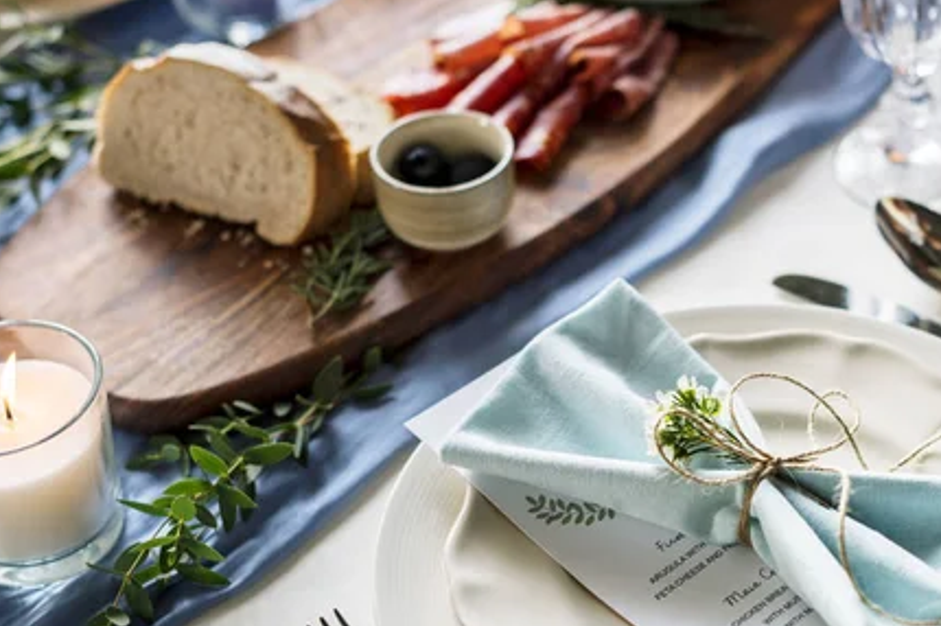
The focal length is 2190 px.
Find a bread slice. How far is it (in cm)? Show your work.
Position in the image: (224, 143)
Edges: (103, 95), (351, 191)
Apparent span = sqrt((351 - 103)^2 + (191 - 95)^2) = 266 px
Actual span: about 13.3 cm
Distance = focal length * actual span / apparent span = 2190 * 13.3 / 266 = 109.5 cm
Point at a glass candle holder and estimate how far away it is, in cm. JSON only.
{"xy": [18, 449], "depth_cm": 85.3}
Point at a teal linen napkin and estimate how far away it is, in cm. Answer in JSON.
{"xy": [791, 526], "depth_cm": 79.2}
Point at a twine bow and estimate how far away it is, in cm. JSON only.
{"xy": [806, 460], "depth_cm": 81.4}
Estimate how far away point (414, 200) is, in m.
1.04
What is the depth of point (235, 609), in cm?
89.4
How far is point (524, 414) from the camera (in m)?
0.86
